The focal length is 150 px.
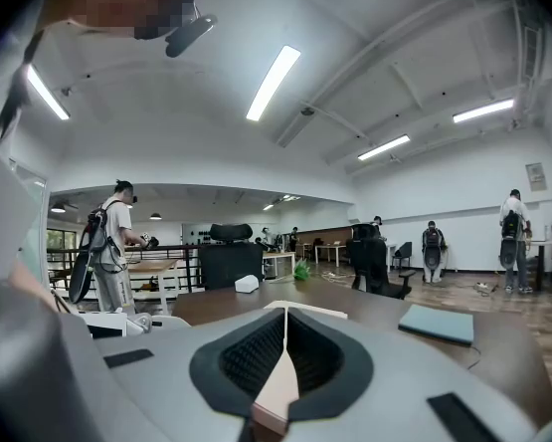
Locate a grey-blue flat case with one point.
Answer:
[436,324]

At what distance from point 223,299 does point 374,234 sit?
4.202 feet

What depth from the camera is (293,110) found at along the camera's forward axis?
2.753m

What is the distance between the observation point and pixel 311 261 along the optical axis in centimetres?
602.9

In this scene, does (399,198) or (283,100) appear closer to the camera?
(283,100)

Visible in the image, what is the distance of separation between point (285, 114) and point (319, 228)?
13.862ft

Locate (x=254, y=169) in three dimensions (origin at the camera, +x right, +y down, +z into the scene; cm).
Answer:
(-49.8, -116.1, 333.0)

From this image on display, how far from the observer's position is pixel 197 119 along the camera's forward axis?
9.466ft

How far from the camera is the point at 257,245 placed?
1319 millimetres

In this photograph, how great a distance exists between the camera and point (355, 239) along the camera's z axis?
4.366ft

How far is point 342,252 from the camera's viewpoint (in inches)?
206.29

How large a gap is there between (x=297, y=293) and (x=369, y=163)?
465.8 centimetres

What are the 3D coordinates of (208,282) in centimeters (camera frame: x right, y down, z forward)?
(-50.3, 44.1, 100.3)

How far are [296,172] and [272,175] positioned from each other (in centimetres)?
73.6

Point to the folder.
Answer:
(275, 391)

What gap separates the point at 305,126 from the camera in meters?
3.108

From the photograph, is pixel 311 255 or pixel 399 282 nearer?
pixel 399 282

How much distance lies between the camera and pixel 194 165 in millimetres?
2793

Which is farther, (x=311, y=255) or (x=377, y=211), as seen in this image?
(x=311, y=255)
